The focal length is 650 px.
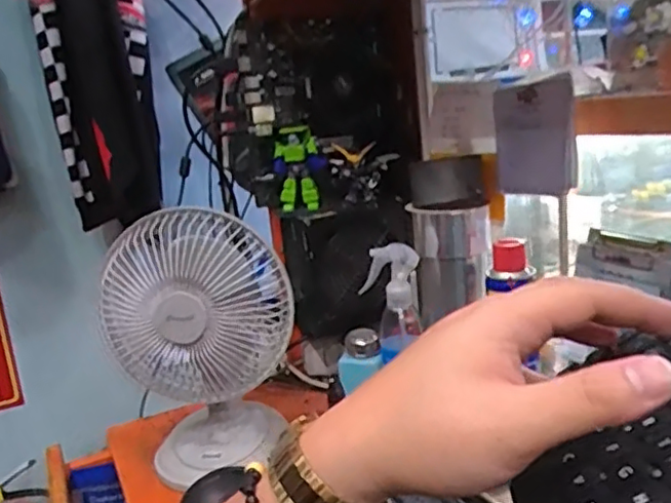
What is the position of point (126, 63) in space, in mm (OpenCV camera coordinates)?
(-406, -366, 1257)

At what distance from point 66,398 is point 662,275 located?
1.20 metres

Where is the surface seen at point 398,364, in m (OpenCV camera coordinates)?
(0.028, 0.050, 0.285)

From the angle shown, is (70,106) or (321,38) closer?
(321,38)

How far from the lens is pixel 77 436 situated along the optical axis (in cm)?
135.3

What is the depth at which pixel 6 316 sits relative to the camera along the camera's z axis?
52.27 inches

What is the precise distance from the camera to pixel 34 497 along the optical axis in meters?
1.30

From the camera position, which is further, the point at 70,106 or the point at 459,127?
the point at 70,106

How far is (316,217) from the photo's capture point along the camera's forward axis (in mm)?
809

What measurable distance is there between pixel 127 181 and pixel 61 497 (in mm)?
687

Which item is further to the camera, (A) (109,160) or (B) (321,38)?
(A) (109,160)

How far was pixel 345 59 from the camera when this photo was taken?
834mm

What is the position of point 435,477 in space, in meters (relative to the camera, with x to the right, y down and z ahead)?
(0.039, 0.089, 0.255)

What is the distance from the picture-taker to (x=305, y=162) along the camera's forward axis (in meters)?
0.80

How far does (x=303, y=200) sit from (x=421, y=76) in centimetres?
22.5

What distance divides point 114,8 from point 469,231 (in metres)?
0.94

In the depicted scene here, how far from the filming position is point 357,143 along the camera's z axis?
874 mm

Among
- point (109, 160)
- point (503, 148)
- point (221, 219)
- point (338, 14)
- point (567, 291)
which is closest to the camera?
point (567, 291)

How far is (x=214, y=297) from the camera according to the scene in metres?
0.64

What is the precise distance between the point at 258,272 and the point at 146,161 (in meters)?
0.69

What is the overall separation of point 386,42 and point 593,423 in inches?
27.16

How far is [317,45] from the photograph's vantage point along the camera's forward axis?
2.756 feet

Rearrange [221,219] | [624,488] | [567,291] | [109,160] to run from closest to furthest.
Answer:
1. [624,488]
2. [567,291]
3. [221,219]
4. [109,160]
